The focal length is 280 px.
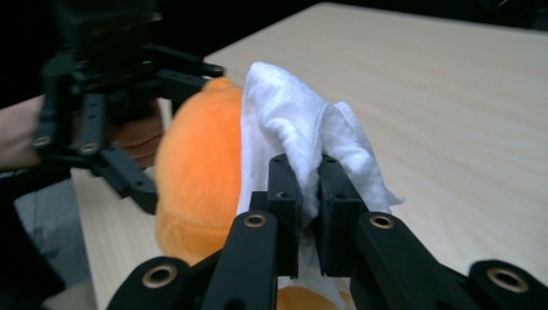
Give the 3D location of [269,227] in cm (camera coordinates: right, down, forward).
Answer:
(-0.1, 1.7, 6.4)

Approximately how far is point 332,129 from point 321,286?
2.29 inches

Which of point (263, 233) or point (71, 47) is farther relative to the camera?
point (71, 47)

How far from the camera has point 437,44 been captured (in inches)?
16.32

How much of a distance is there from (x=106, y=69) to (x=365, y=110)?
269 mm

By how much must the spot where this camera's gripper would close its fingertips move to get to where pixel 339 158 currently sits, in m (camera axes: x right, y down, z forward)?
(0.017, -0.005, -0.003)

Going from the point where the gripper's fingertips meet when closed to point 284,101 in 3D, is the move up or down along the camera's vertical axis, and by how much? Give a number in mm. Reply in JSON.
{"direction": "up", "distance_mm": 28}

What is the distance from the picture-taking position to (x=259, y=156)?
0.374 feet

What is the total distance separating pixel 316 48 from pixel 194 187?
433 millimetres

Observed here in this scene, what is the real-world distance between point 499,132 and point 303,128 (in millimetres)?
266

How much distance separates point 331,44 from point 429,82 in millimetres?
196

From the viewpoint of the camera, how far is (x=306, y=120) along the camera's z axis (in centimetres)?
10.7

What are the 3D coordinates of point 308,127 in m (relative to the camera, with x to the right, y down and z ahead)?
(0.013, -0.010, 0.104)

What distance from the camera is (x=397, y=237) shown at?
0.202 feet

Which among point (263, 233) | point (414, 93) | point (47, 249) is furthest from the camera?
point (47, 249)

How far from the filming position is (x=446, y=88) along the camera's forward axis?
33.6 centimetres

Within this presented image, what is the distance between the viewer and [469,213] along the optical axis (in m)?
0.22

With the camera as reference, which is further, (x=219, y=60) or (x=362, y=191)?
(x=219, y=60)

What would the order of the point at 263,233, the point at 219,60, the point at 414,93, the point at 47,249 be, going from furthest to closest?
the point at 47,249 > the point at 219,60 > the point at 414,93 > the point at 263,233

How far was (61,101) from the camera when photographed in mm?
167

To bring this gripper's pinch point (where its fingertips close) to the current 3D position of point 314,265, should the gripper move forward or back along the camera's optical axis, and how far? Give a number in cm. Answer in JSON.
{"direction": "back", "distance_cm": 2.2}

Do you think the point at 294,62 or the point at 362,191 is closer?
the point at 362,191

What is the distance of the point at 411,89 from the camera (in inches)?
13.68

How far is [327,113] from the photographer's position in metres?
0.11

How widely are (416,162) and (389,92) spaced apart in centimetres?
12.3

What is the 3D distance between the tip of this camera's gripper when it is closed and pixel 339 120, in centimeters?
2.8

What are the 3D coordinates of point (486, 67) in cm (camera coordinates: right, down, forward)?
(26.6, -10.9, 34.8)
